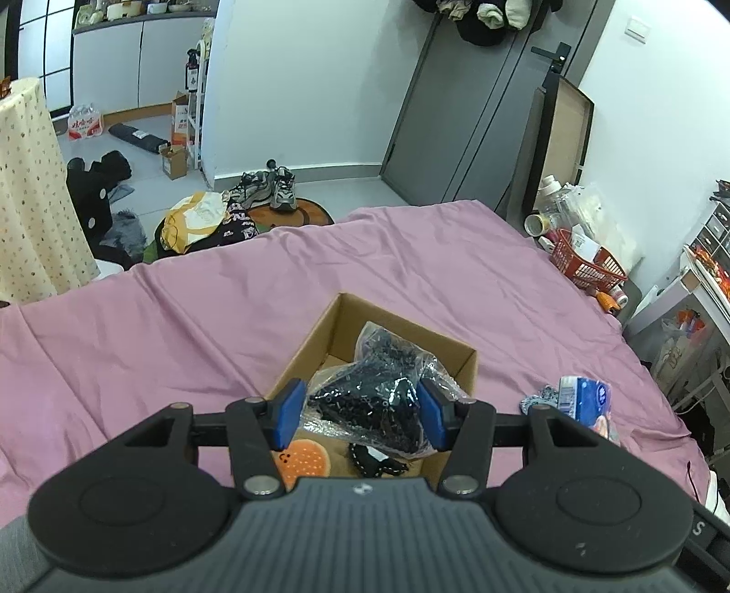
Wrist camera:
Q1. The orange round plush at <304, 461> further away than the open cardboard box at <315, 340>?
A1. nope

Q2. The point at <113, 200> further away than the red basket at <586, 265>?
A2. yep

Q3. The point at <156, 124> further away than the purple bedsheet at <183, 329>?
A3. yep

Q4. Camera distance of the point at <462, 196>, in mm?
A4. around 1357 mm

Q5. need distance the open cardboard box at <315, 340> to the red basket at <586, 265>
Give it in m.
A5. around 0.608 m

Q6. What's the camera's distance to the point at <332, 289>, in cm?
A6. around 44.4 cm

